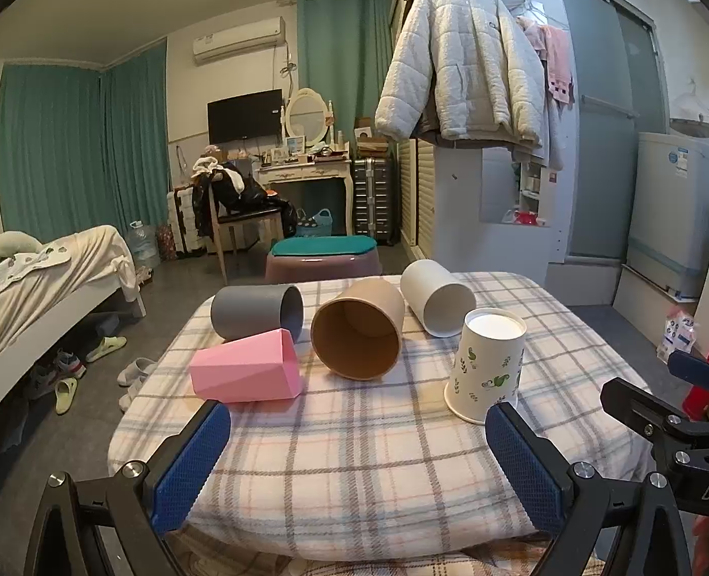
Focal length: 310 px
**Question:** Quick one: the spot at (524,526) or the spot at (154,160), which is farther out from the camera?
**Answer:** The spot at (154,160)

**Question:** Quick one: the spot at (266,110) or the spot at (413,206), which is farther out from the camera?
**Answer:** The spot at (266,110)

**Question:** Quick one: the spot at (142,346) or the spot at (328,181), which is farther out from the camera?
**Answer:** The spot at (328,181)

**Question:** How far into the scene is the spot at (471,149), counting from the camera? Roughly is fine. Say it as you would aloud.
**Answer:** Four feet

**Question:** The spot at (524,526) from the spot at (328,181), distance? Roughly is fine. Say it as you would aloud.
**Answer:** Nine feet

